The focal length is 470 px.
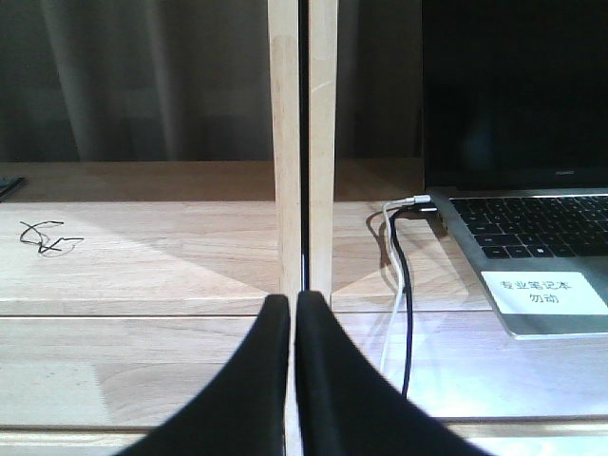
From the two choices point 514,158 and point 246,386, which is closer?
point 246,386

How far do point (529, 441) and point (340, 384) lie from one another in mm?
488

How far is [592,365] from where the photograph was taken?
417 mm

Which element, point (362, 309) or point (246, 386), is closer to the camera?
point (246, 386)

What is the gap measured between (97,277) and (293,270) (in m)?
0.176

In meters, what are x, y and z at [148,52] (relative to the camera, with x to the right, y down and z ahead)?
(-0.208, -0.225, 0.680)

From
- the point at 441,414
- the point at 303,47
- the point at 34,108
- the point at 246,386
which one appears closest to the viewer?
the point at 246,386

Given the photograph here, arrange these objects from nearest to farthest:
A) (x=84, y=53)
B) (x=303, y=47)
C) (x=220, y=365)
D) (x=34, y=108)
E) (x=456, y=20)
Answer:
(x=303, y=47) → (x=220, y=365) → (x=456, y=20) → (x=84, y=53) → (x=34, y=108)

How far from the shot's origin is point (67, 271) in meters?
0.421

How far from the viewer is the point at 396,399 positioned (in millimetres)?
73

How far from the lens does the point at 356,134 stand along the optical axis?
710mm

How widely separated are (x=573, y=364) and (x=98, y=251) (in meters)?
0.443

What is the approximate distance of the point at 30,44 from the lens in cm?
67.6

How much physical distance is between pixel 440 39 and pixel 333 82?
0.874 ft

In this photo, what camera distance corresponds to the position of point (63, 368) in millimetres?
421

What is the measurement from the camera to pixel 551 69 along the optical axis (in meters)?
0.511

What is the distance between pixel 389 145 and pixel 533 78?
0.785ft

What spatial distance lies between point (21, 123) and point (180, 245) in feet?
1.476

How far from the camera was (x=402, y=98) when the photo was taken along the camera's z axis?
2.249 feet

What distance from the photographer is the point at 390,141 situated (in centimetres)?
71.6

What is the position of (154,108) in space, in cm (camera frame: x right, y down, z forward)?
(-21.1, -15.2, 71.7)

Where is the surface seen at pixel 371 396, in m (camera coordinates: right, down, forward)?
(0.012, 0.029, 0.073)

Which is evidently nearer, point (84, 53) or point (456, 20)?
point (456, 20)
